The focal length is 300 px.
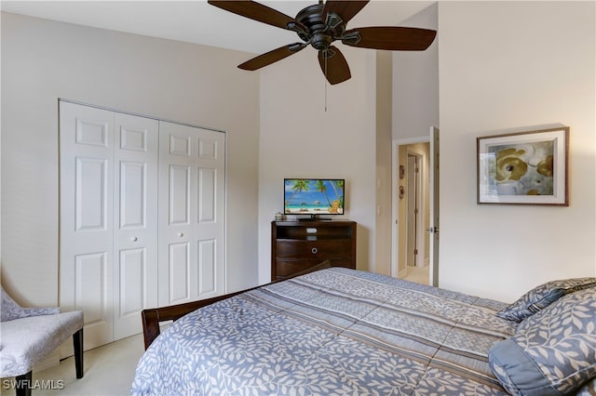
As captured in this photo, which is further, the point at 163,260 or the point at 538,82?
the point at 163,260

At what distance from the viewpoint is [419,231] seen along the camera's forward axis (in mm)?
5277

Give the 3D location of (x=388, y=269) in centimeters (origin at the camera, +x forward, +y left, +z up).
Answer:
(399, -122, -96)

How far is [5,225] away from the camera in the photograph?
6.60 feet

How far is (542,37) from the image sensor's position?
86.1 inches

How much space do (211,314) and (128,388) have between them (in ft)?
4.02

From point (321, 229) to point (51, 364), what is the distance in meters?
2.58

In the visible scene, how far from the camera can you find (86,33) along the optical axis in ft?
7.79

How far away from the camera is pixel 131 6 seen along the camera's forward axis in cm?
228

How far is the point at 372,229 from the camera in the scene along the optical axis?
12.0ft

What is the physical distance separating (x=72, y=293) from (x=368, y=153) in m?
3.21

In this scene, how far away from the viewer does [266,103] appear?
12.3 ft

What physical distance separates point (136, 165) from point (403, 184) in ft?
11.8

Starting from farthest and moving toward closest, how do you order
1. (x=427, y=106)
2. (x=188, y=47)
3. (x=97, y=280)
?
(x=427, y=106) > (x=188, y=47) > (x=97, y=280)

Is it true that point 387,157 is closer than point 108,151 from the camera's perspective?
No

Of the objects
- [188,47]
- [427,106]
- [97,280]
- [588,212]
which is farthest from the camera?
[427,106]

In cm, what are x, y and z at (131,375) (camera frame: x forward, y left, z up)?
(211, 118, -126)

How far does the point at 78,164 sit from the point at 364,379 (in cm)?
257

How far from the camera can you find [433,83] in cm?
356

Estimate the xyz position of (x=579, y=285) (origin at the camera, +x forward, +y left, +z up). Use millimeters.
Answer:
(1172, -1112, -347)

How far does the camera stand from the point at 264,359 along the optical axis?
97 cm

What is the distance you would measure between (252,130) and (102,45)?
167 centimetres
